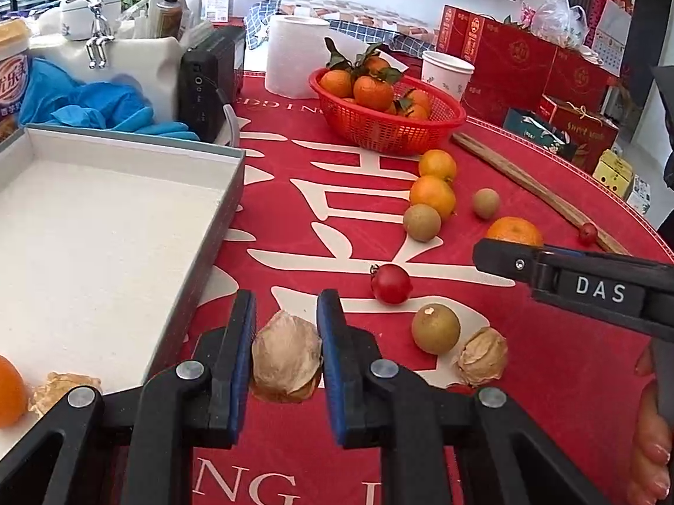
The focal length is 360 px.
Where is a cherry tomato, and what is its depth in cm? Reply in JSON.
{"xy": [389, 280], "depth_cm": 18.8}
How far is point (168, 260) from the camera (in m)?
0.203
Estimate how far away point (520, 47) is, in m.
1.118
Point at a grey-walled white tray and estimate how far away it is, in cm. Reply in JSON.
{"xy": [73, 250], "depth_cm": 19.7}
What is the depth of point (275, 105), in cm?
41.2
